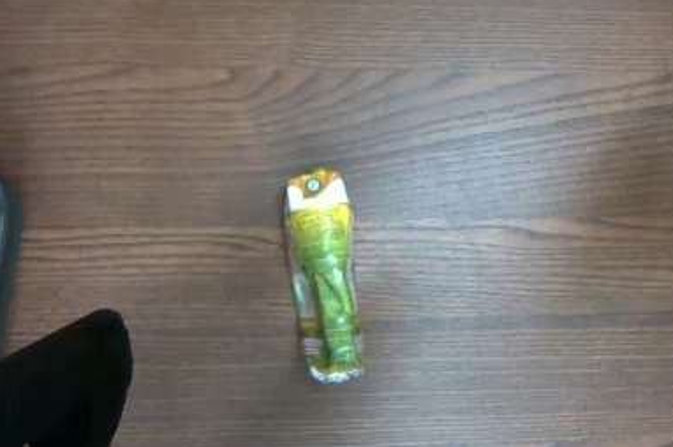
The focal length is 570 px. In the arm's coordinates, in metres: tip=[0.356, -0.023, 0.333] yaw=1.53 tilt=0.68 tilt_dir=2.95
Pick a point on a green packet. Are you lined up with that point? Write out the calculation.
Green packet: at (318, 208)
Spot straight below the gripper: (363, 282)
Offset right in the image: about -0.032 m
Offset up in the image: about 0.048 m
Image right, in the arm's axes = (cos(yaw), sin(yaw)) = (cos(1.53), sin(1.53)) = (0.041, 0.999)
Image up, in the arm's axes = (-sin(yaw), cos(yaw)) = (-0.999, 0.041)
Move = offset right * image right + offset up * image up = -0.032 * (0.041, 0.999) + 0.048 * (-0.999, 0.041) = (-0.049, -0.030) m
Goal = tip + move = (0.356, -0.023) + (-0.049, -0.030) = (0.307, -0.053) m
Length of the move = sqrt((-0.049)^2 + (-0.030)^2) = 0.057 m
Lined up (within 0.02 m)? 0.057 >= 0.02, so no
